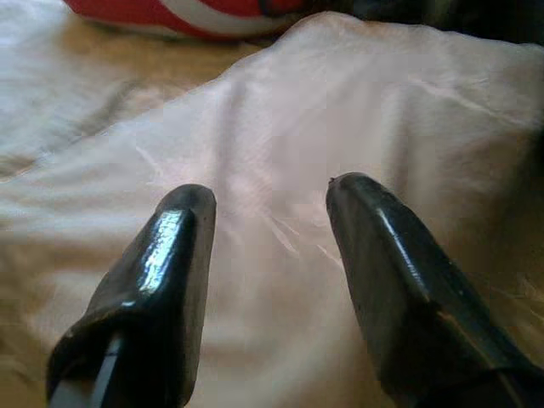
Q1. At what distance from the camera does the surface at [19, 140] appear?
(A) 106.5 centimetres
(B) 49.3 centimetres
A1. B

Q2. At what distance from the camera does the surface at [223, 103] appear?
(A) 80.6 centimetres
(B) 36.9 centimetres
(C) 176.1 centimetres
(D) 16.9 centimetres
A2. B

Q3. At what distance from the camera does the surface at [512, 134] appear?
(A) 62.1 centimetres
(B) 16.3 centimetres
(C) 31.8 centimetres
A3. C

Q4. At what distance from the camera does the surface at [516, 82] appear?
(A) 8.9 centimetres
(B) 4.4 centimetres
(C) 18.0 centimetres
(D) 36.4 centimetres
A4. D

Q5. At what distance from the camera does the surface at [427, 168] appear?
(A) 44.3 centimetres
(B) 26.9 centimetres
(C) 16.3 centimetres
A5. B

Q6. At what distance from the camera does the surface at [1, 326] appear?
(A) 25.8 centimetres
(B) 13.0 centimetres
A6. A

